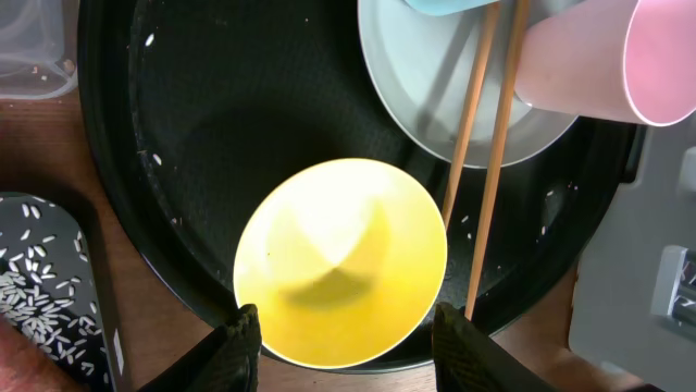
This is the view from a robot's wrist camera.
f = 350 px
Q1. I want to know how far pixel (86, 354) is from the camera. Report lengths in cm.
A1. Pixel (86, 354) sits about 20.5 cm away.

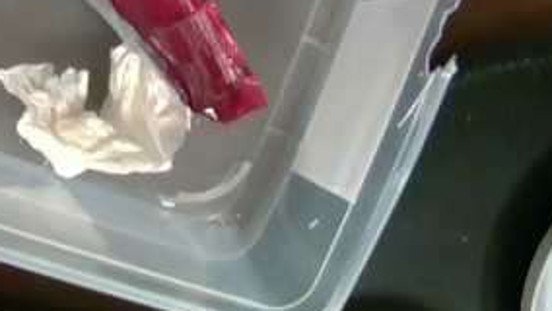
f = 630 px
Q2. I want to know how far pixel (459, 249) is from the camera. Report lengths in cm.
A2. Pixel (459, 249) sits about 35.9 cm away.

